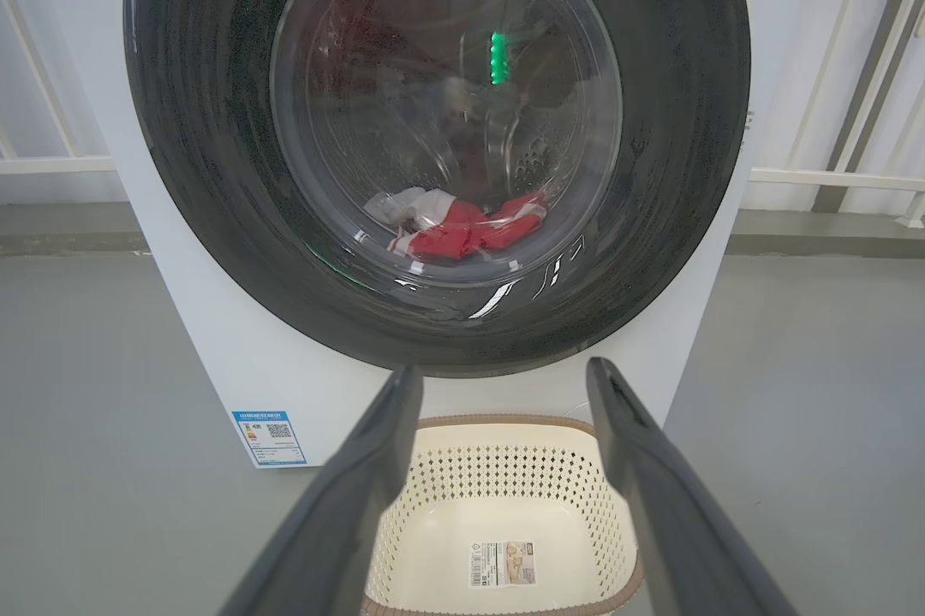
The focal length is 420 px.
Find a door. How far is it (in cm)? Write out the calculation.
Location: (225, 215)
Endpoints: (167, 188), (724, 188)
Apparent size = 724 - 167 = 557 px
True size: about 47.1 cm
Depth = focal length * true size / apparent size = 420 * 47.1 / 557 = 35.5 cm
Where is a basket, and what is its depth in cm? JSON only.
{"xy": [500, 478], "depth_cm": 55.4}
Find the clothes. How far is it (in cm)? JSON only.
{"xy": [462, 231], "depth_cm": 48.1}
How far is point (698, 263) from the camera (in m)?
0.456
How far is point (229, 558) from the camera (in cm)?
47.6
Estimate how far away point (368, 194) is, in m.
0.472
